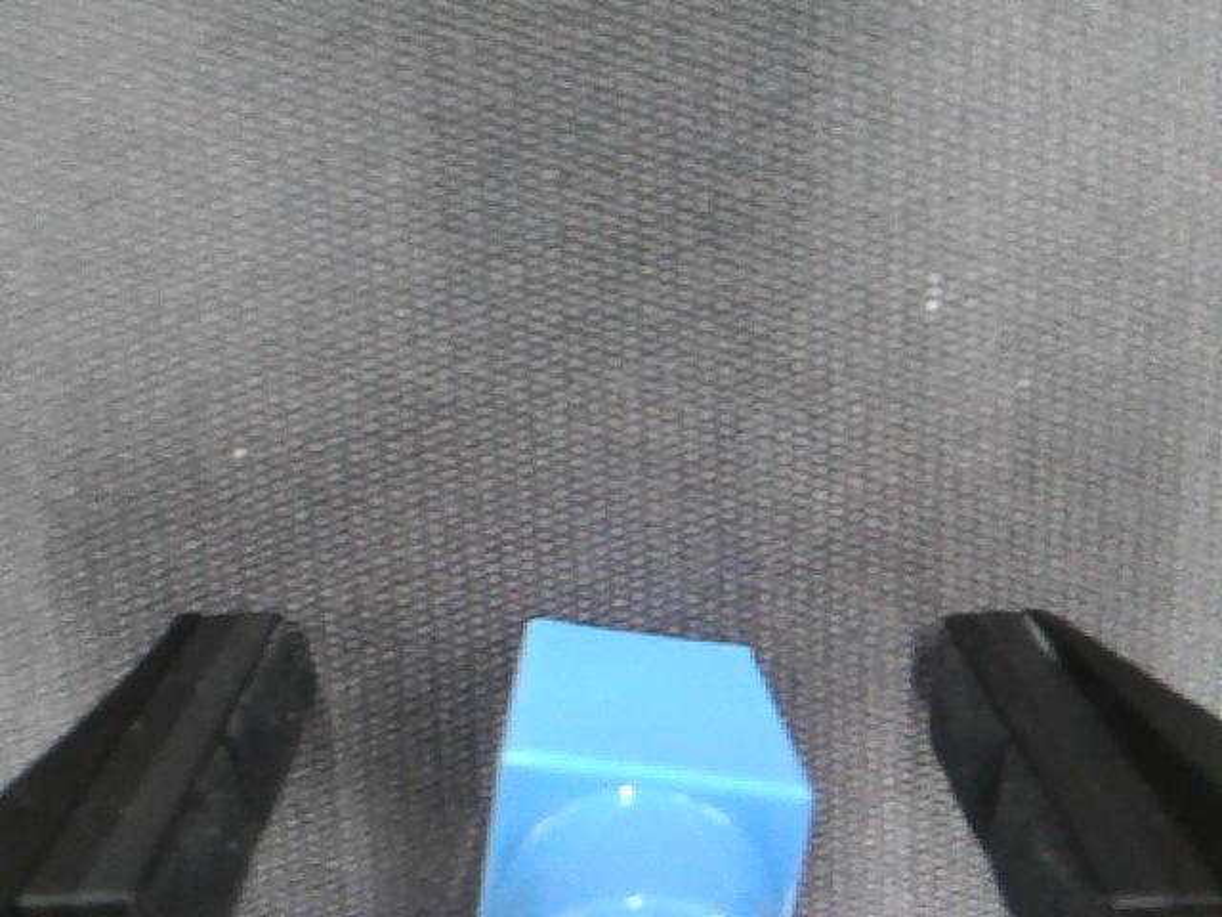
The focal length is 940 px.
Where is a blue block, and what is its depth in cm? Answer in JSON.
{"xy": [640, 717], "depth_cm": 10.3}
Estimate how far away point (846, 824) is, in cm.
13.5
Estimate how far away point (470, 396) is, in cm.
12.6
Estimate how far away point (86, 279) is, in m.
0.13
